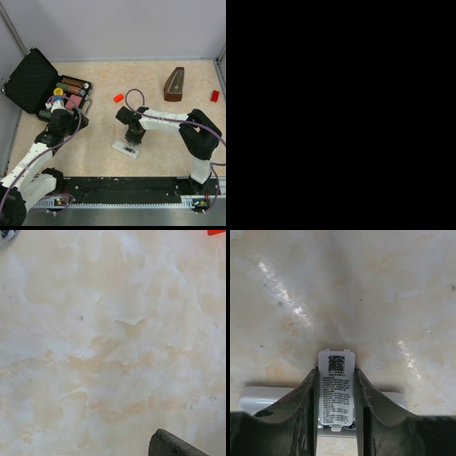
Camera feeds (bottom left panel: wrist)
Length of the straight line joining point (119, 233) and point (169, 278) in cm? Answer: 5.4
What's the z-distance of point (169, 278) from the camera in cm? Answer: 31.6
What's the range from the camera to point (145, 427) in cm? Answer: 30.2
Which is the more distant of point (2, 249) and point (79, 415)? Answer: point (79, 415)
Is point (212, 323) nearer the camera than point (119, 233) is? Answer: nope
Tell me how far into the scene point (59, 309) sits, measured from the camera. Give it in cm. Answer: 25.6
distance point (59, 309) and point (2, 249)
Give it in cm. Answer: 5.3
